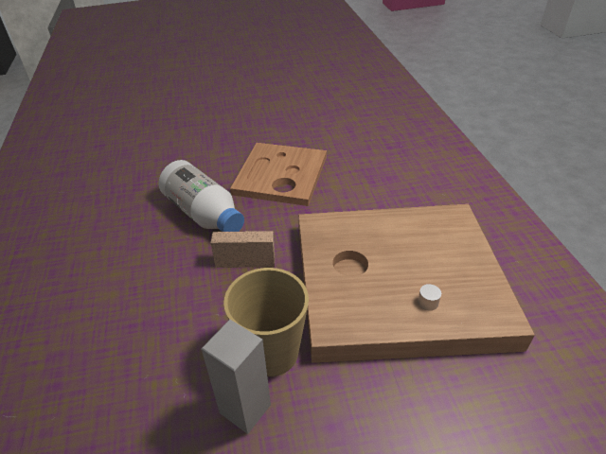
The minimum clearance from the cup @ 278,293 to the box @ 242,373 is 0.3 inches.
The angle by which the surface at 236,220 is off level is 90 deg.
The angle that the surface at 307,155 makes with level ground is 0 deg.
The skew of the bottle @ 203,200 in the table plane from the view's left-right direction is 47 deg.
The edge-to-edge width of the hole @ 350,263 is 1.4 inches.
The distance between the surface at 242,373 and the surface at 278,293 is 4.2 inches.
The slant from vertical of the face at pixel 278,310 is 8 deg.
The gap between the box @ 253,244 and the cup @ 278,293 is 3.1 inches.
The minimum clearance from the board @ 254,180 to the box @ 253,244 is 3.7 inches.
